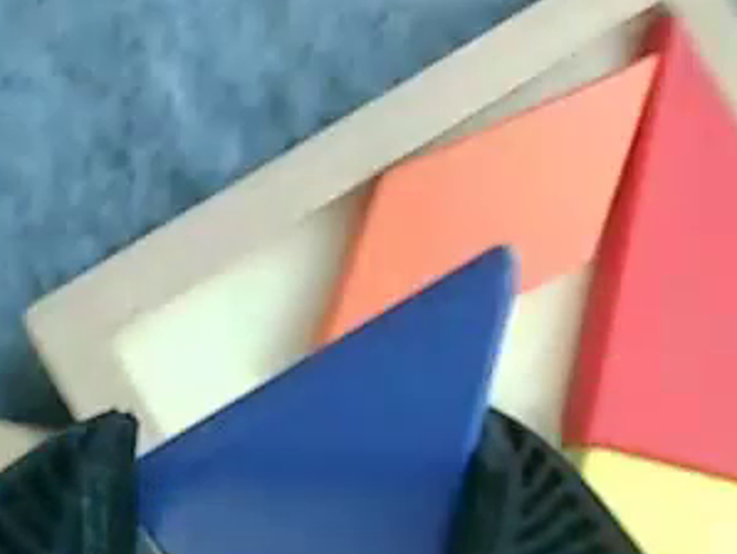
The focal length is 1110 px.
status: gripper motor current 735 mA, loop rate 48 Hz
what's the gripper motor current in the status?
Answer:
735 mA
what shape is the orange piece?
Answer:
It looks like a parallelogram, with part of it hidden.
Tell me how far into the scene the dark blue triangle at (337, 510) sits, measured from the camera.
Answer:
0.115m.
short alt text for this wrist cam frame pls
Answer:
Gripper holding a puzzle piece over a tray
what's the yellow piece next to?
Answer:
It's next to the red piece, just below it in the view.
